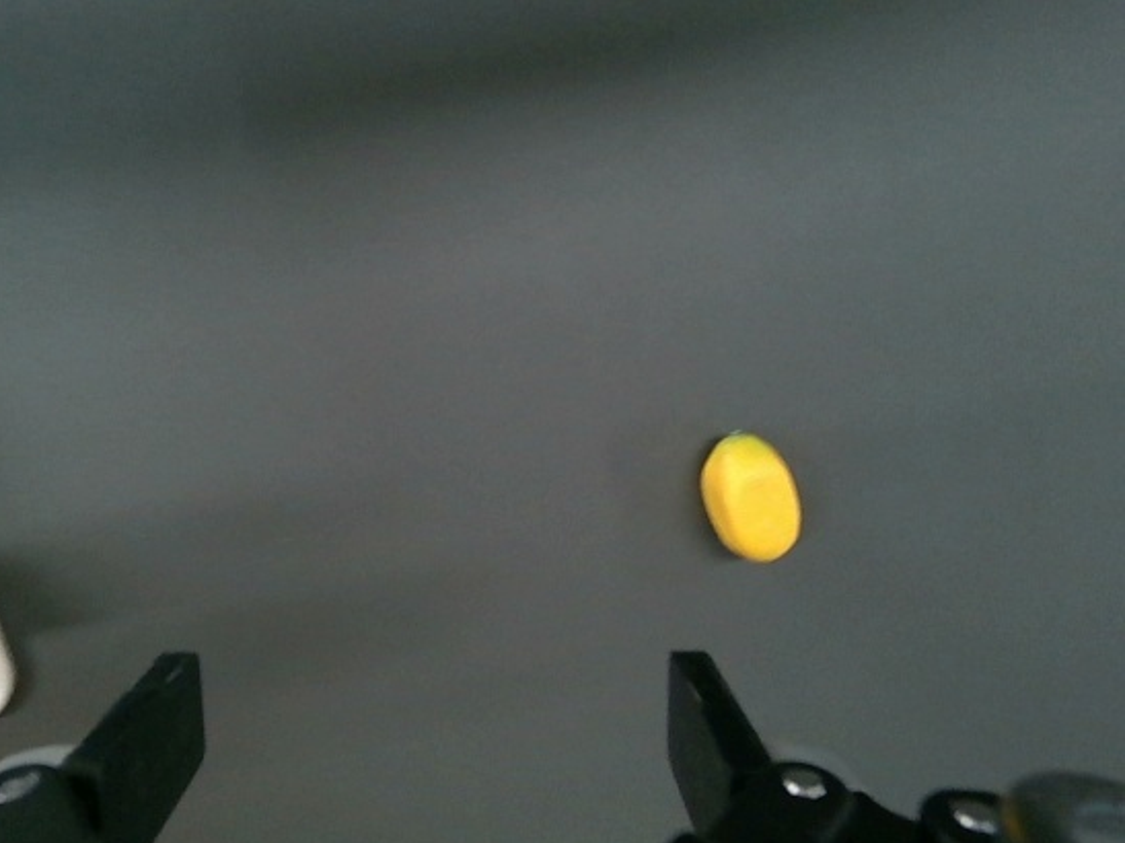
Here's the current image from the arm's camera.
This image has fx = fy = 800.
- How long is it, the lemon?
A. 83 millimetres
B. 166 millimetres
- A.
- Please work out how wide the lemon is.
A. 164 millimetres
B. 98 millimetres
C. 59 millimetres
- C.
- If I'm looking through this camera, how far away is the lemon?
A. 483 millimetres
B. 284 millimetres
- A.
